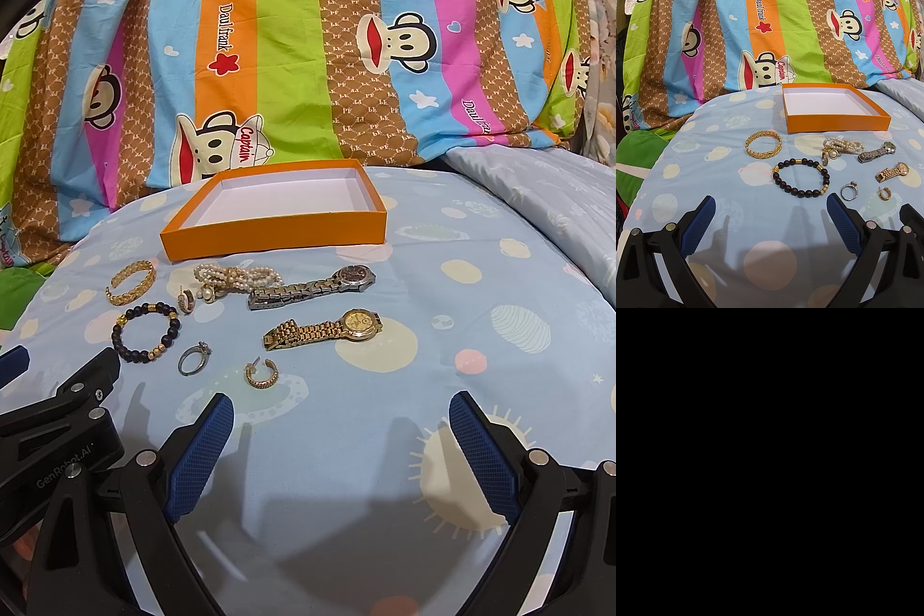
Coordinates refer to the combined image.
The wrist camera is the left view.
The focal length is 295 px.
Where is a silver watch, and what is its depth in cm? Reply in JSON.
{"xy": [312, 285], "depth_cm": 20.8}
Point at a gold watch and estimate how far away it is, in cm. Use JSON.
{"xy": [324, 328], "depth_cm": 18.1}
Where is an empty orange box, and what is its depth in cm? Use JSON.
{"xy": [274, 232], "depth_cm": 24.5}
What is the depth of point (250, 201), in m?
0.346
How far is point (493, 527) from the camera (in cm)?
9.4
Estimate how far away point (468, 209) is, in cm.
32.5
